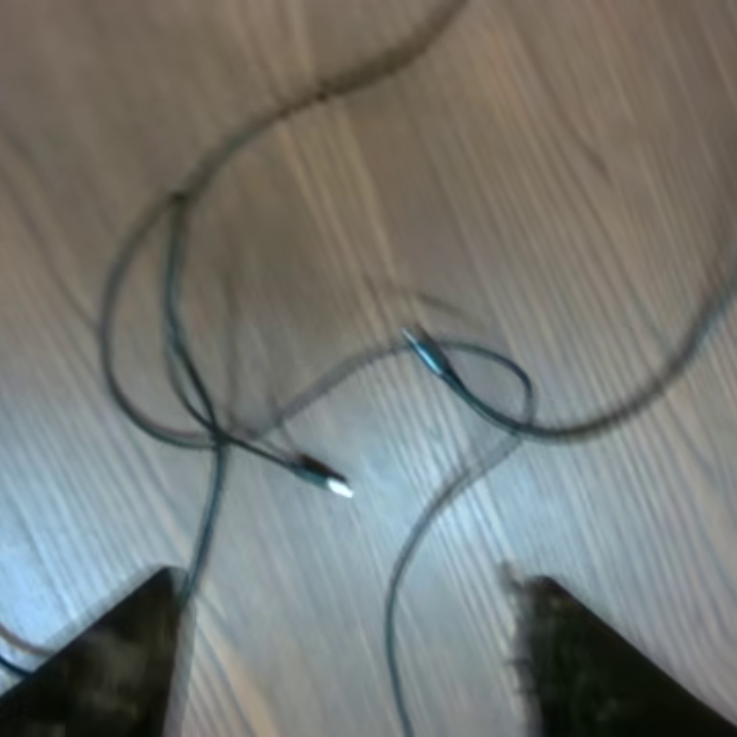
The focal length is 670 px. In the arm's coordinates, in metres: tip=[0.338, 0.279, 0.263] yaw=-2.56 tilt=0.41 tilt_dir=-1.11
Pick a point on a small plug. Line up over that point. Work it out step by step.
Small plug: pixel (312, 471)
Spot straight below the gripper: (334, 405)
Gap right in the picture: about -0.013 m
Gap up in the picture: about -0.037 m
Picture right, in the arm's axes = (cos(yaw), sin(yaw)) = (cos(-2.56), sin(-2.56)) = (-0.836, -0.549)
Picture up, in the arm's axes = (-sin(yaw), cos(yaw)) = (0.549, -0.836)
Move = gap right * picture right + gap up * picture up = -0.013 * (-0.836, -0.549) + (-0.037) * (0.549, -0.836) = (-0.009, 0.038) m
Goal = tip + move = (0.338, 0.279) + (-0.009, 0.038) = (0.329, 0.317) m
Distance to move = sqrt((-0.009)^2 + 0.038^2) = 0.039 m
Lined up before the move (within 0.02 m)? 0.039 >= 0.02, so no
